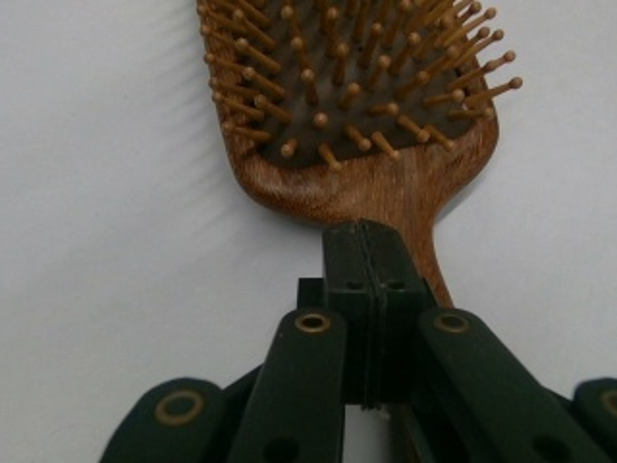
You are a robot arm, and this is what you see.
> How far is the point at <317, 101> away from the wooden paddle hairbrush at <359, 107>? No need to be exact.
0.01 m
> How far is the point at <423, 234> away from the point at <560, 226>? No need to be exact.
0.06 m
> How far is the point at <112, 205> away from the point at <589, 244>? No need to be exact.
0.15 m
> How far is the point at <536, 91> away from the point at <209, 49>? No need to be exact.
0.11 m
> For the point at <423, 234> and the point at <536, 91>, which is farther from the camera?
the point at <536, 91>
